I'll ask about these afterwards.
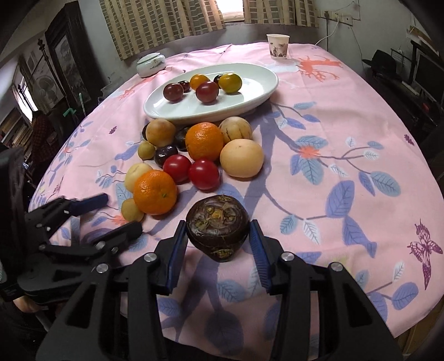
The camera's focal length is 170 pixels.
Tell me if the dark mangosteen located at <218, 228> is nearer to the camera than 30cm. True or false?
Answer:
True.
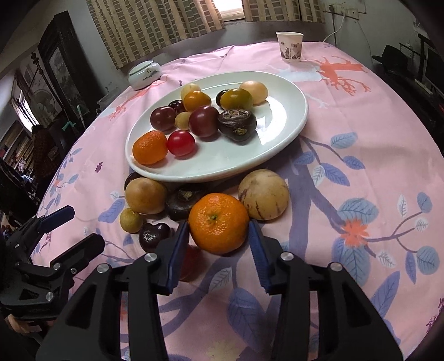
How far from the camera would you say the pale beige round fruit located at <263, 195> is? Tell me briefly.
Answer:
About 12.0cm.
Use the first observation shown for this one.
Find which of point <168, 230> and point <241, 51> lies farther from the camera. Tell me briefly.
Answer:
Point <241, 51> is more distant.
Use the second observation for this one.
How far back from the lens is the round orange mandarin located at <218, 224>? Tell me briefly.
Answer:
Roughly 11.1cm.
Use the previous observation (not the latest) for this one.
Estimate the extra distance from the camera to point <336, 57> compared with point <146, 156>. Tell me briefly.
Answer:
I'd say 53.9cm.
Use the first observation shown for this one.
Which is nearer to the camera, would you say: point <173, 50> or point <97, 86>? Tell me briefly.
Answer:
Point <173, 50>, by the look of it.
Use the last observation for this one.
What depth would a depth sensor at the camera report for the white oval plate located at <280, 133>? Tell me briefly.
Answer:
Depth: 17.9cm.
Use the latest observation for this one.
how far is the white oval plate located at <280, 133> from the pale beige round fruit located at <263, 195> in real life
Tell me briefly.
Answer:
roughly 9.4cm
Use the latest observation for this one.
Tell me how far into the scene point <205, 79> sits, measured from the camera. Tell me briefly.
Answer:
Point <205, 79> sits about 29.0cm away.
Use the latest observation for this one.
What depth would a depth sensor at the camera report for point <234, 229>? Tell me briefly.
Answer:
11.1cm from the camera.
